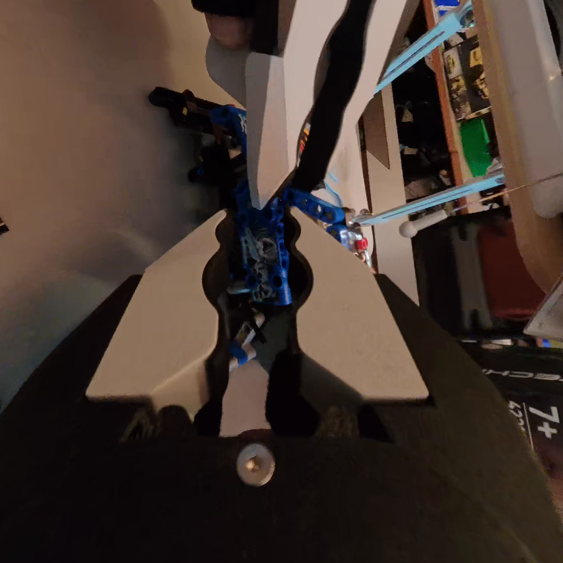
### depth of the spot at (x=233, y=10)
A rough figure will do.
10cm

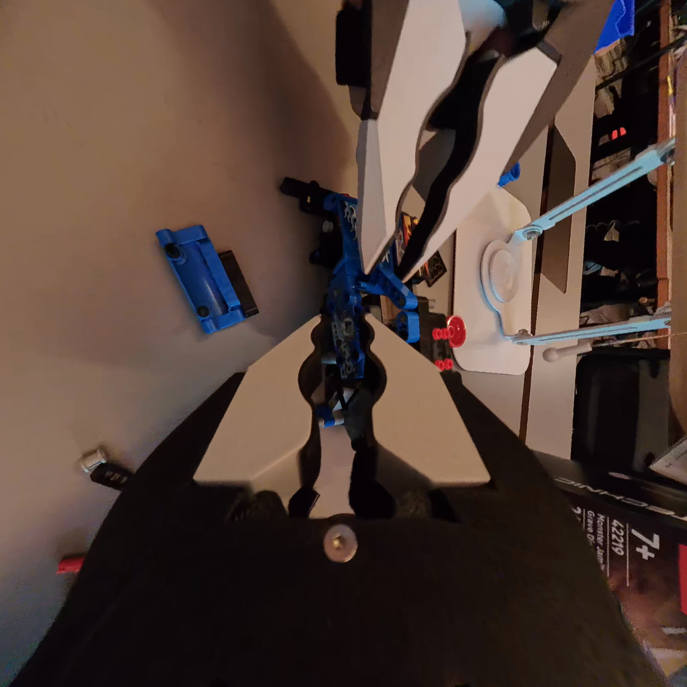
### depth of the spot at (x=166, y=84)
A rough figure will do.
16cm

